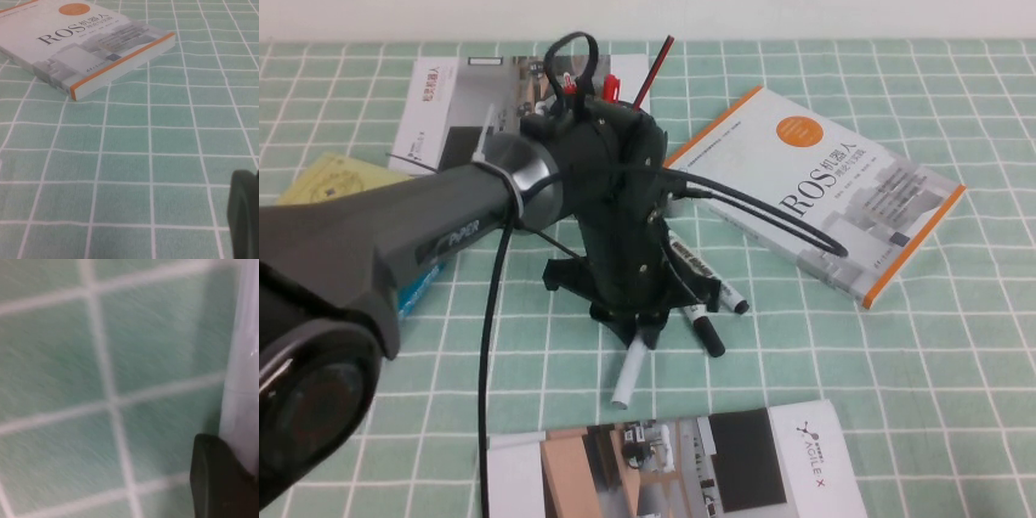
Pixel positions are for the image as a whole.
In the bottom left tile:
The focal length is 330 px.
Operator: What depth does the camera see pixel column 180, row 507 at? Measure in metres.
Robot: 0.133 metres
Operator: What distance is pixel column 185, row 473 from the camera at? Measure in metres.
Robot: 0.126 metres
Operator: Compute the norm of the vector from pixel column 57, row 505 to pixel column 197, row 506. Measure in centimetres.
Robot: 5.2 centimetres
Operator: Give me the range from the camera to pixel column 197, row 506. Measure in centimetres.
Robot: 11.2 centimetres
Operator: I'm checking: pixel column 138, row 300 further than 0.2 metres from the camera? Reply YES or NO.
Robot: NO
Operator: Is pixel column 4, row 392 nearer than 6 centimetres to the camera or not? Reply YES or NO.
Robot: NO
